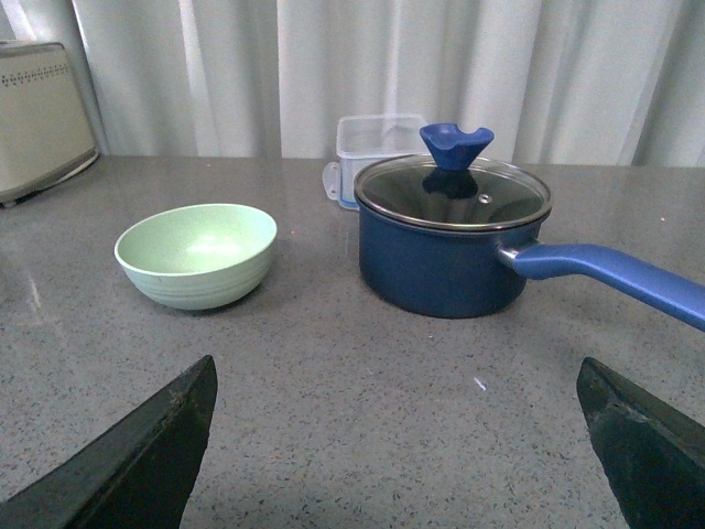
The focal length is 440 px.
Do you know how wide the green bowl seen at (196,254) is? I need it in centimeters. 12.4
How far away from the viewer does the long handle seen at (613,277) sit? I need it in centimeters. 25.9
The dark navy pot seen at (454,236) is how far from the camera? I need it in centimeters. 32.0
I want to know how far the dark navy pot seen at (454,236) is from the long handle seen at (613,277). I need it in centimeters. 10.5
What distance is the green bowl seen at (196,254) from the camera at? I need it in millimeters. 433
